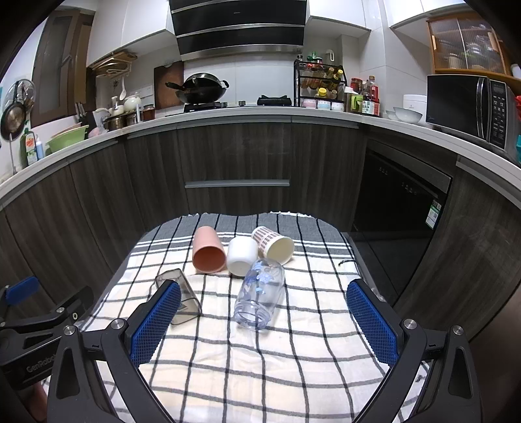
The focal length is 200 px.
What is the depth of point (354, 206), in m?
1.133
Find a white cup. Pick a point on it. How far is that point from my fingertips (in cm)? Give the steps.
Where the fingertips would meet: pixel (265, 279), depth: about 12.9 cm
White cup: pixel (243, 249), depth: about 41.0 cm
Ahead = object depth - fingertip depth = 41.0 - 12.9 = 28.1 cm
Right of the fingertips: about -4.3 cm
Down from the fingertips: about 1.5 cm
Total distance = sqrt(ahead^2 + right^2 + down^2) = sqrt(28.1^2 + (-4.3)^2 + 1.5^2) = 28.5 cm
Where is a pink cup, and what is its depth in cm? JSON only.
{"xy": [208, 257], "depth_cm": 44.2}
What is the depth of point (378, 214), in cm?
85.4
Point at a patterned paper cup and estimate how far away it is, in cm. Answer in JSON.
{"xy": [277, 247], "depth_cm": 42.8}
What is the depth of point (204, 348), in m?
0.275
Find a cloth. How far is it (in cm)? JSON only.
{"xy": [312, 367], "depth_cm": 24.5}
